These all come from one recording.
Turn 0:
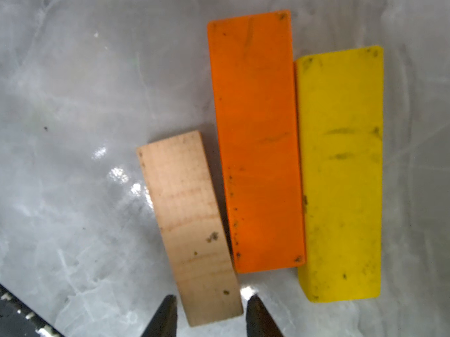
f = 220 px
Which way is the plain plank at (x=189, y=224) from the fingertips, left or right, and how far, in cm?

0.9 to the left

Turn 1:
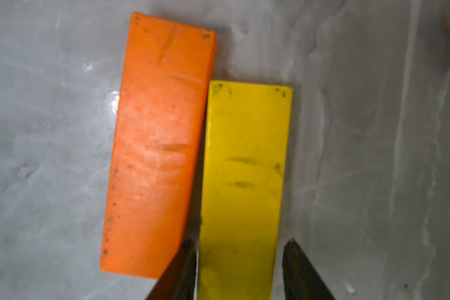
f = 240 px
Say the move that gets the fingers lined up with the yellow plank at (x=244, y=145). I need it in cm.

0.2 to the right and 4.2 up

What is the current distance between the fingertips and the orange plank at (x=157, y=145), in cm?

5.2

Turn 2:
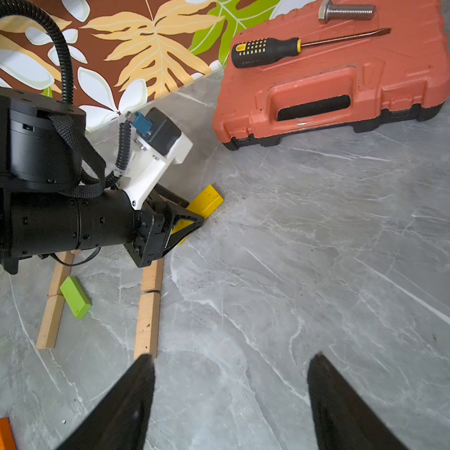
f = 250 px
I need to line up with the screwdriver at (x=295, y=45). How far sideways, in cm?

8.1 to the right

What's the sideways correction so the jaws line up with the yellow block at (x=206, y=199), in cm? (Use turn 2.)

3.5 to the left

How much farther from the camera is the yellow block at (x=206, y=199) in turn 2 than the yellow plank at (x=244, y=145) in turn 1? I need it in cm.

27.7

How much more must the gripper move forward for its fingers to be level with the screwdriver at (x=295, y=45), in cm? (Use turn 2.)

31.6

